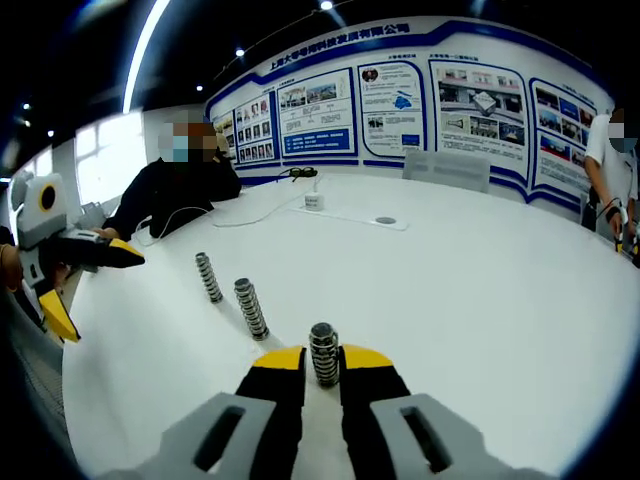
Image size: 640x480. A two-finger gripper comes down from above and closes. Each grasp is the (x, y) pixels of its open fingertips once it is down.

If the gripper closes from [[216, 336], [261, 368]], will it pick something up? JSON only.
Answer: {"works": false, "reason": "misses"}

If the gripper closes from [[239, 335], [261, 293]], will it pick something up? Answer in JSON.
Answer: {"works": true}

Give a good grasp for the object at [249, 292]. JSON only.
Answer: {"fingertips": [[235, 307], [271, 316]]}

